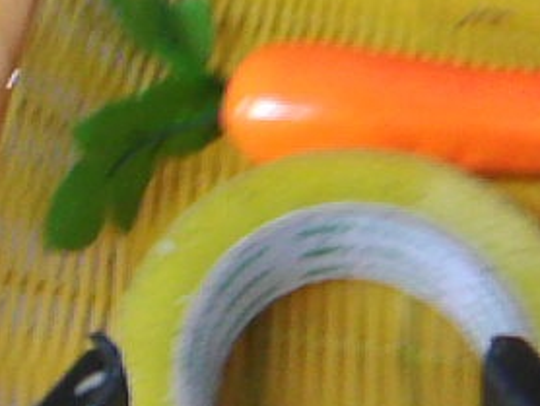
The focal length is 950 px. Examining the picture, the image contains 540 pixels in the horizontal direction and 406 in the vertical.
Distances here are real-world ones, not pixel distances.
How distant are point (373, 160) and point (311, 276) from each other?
1.69 inches

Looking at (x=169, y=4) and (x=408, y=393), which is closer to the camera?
(x=408, y=393)

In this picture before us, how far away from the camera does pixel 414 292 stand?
0.256m

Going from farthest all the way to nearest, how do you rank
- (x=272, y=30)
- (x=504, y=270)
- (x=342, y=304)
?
(x=272, y=30)
(x=342, y=304)
(x=504, y=270)

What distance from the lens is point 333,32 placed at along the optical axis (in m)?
0.297

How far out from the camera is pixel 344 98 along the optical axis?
249mm

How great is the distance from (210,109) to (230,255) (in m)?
0.053

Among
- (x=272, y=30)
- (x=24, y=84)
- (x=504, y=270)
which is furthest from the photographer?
(x=272, y=30)

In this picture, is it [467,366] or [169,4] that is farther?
[169,4]

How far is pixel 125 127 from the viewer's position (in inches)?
9.53

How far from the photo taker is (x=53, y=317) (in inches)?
9.47

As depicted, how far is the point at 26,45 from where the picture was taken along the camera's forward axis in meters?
0.246

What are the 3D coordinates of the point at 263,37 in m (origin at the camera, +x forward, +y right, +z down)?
(0.299, -0.002, -0.052)

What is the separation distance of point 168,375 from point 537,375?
0.122m

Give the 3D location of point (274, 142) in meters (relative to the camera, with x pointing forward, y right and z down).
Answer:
(0.252, 0.001, -0.016)

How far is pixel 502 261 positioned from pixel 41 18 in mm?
134

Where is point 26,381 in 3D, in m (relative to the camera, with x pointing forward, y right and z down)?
(0.230, -0.057, 0.042)

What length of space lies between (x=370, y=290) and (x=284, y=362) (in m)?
0.031

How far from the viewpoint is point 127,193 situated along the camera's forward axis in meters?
0.262

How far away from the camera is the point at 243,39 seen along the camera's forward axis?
300 mm

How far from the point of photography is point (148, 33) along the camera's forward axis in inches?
10.23

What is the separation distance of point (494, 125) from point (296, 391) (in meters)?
0.088
